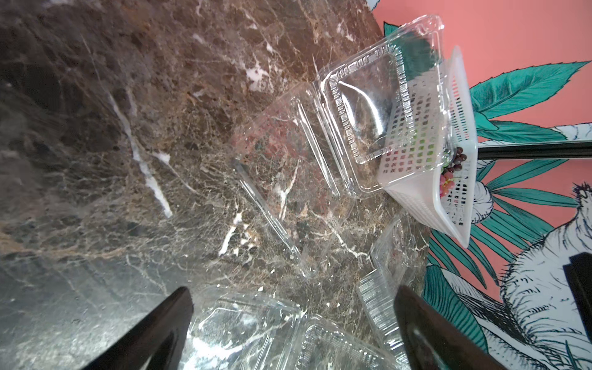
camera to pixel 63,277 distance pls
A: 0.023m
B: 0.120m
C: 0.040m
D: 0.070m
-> B
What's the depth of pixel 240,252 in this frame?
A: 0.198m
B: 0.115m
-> A
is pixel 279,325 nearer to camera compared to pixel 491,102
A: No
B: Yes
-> B
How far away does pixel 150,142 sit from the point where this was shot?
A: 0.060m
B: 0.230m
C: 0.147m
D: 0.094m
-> C
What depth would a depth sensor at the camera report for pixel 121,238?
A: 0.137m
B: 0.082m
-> A
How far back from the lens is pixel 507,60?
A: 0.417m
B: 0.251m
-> A
